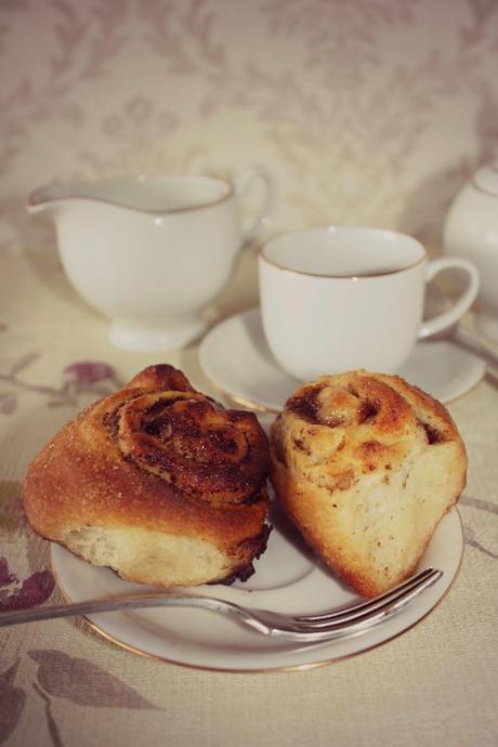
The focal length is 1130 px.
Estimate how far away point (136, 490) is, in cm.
42.7
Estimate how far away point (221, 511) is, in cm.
43.1
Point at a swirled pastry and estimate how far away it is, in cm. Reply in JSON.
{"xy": [156, 484], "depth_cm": 42.9}
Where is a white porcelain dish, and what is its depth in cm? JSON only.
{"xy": [260, 590], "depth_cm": 43.9}
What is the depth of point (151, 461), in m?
0.43
